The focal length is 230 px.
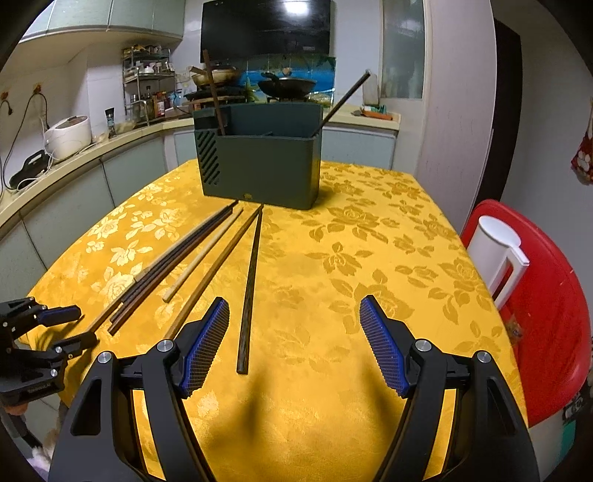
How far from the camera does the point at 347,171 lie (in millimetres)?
525

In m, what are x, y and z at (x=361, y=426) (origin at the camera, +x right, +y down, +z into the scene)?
(0.046, 0.127, 0.115)

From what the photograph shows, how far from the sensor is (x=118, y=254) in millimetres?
258

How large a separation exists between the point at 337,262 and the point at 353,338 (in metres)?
0.100

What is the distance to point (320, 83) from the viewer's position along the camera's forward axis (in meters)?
1.226

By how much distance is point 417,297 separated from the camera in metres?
0.212

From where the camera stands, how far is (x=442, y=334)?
171mm

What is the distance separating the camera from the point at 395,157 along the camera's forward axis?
91.6 centimetres

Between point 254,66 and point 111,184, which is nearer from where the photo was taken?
point 111,184

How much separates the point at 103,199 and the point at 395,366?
1.053m

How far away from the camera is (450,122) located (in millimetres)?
577

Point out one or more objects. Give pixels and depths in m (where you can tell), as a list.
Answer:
- white container (497, 255)
- kitchen counter (74, 163)
- holder (259, 167): 0.334 m
- dark chopstick (250, 292): 0.217 m
- red tub (548, 315)

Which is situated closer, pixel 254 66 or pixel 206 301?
pixel 206 301

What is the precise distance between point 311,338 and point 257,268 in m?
0.103

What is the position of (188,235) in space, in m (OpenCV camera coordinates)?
(-0.143, -0.010, 0.287)

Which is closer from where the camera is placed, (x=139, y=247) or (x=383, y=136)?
(x=139, y=247)

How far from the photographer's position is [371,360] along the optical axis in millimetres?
159

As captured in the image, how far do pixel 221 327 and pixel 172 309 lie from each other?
0.125 m
